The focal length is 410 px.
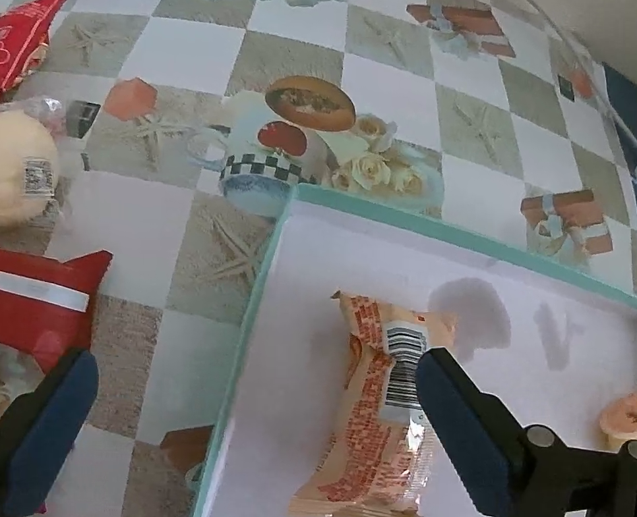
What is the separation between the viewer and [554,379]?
212 millimetres

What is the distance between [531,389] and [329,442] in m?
0.125

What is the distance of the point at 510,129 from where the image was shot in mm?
263

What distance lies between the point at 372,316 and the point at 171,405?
95 mm

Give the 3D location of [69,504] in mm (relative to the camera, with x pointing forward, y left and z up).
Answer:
(135, 108, -117)

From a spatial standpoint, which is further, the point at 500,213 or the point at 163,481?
the point at 500,213

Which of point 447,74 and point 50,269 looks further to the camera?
point 447,74

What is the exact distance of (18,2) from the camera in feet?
0.666

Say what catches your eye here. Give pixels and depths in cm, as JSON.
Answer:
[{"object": "mint-rimmed white tray", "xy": [454, 234], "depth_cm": 19.2}, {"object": "red packet", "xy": [26, 300], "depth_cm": 13.4}, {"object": "round bun", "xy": [4, 170], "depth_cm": 13.7}, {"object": "orange snack packet", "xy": [376, 414], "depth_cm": 14.4}]

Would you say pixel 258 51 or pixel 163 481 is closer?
pixel 163 481

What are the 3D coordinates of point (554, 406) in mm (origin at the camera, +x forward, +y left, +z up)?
(206, -148, -90)

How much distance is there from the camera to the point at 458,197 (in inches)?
9.07

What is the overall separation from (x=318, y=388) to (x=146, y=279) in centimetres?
9.4

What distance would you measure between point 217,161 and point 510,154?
0.196 m

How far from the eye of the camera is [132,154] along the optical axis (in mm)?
191

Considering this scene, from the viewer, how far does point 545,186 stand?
0.255m

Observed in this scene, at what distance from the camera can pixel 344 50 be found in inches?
9.72

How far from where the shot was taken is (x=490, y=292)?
215mm
